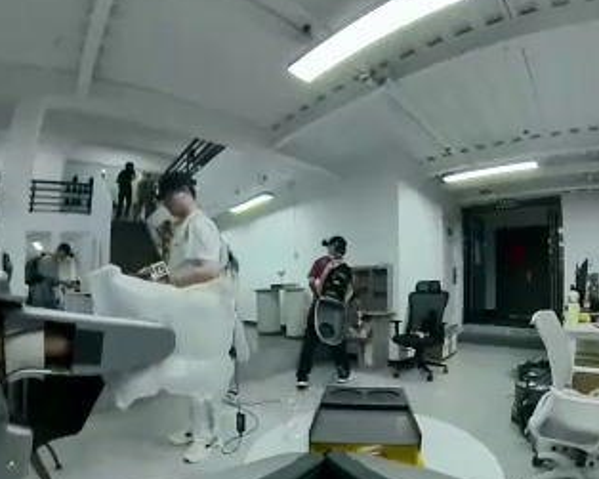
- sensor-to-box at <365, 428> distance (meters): 0.45
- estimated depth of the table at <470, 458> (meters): 0.40
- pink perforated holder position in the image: not in frame
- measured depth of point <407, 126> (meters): 3.15
